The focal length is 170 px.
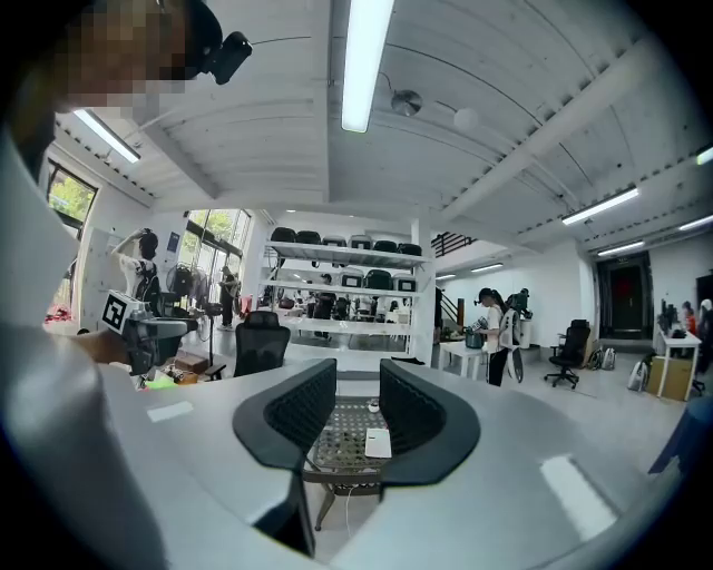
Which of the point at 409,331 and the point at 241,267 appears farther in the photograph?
the point at 241,267

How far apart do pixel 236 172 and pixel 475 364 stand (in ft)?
14.864

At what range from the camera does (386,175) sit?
6.292 feet

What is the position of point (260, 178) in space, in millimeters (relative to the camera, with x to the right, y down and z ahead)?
(-1375, -1406, 1939)

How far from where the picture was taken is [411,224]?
103.51 inches

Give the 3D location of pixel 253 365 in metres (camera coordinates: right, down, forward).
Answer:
(-0.933, 0.768, 1.248)

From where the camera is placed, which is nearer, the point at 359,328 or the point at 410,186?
the point at 359,328

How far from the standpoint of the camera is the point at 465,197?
196.6 cm

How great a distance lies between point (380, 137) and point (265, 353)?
2.320m

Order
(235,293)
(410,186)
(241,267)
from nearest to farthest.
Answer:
(410,186), (235,293), (241,267)

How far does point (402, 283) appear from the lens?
196.1 cm

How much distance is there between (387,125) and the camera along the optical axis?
1205mm

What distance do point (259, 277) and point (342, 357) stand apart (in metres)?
1.288

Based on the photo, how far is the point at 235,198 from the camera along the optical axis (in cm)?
209.9

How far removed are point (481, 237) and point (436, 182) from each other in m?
1.680

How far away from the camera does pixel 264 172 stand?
5.992ft

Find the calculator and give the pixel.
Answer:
(379, 442)

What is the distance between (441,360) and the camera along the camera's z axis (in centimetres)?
220.0
